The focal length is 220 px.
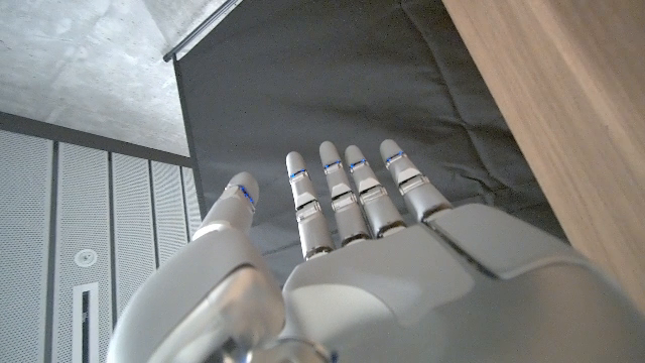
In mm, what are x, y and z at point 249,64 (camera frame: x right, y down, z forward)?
(-206, -340, 675)

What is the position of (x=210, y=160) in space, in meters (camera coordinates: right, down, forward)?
(-0.357, -0.080, 0.745)

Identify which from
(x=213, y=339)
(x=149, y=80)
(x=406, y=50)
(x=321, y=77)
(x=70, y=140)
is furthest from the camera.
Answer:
(x=70, y=140)

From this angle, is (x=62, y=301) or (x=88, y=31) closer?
(x=88, y=31)

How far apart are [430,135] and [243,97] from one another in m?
0.53

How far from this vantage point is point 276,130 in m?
0.61

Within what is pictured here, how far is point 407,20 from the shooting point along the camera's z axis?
18.00 inches

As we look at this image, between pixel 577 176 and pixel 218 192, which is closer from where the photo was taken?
pixel 577 176

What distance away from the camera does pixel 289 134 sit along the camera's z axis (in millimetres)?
590

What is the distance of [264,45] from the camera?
0.65 m

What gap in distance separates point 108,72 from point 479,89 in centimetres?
124.4

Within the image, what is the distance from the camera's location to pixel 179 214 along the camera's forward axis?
140.6cm

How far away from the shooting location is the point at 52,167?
1.01 metres

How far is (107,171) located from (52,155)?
19.3cm

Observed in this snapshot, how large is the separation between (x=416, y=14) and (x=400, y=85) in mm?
130

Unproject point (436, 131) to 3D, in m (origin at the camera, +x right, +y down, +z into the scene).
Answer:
(0.224, -0.096, 0.421)

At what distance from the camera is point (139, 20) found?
761 mm

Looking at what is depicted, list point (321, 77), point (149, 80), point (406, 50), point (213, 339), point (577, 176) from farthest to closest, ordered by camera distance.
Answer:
point (149, 80), point (321, 77), point (406, 50), point (577, 176), point (213, 339)

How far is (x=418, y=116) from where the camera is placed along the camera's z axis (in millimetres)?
438

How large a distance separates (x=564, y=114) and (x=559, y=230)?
188 mm

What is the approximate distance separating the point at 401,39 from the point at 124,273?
4.737ft

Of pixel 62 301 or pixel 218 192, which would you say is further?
pixel 62 301

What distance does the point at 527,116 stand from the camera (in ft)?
0.99
